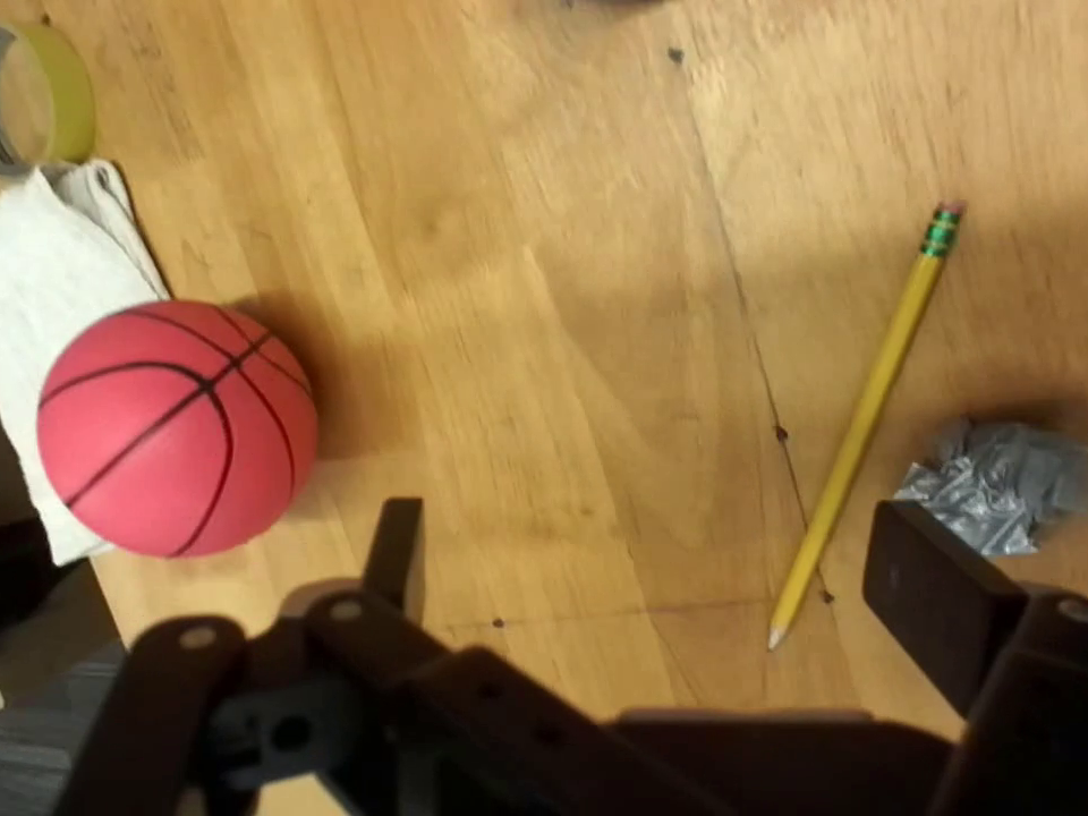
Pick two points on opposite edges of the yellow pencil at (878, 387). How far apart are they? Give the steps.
True size ≈ 17.9 cm
Edges: (774, 648), (954, 201)
Apparent size = √((954 − 774)² + (648 − 201)²) = 482 px
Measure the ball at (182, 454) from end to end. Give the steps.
True size ≈ 10.9 cm
Edges: (152, 303), (202, 554)
Apparent size = √((202 − 152)² + (554 − 303)²) = 256 px
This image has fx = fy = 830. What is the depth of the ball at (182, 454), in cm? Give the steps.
Depth = focal length × true size ÷ apparent size = 830 × 10.9 ÷ 256 = 35.3 cm
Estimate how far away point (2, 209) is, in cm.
47.4
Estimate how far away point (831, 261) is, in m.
0.289
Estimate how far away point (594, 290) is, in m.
0.333
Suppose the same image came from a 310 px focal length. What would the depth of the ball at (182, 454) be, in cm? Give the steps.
Depth = focal length × true size ÷ apparent size = 310 × 10.9 ÷ 256 = 13.2 cm
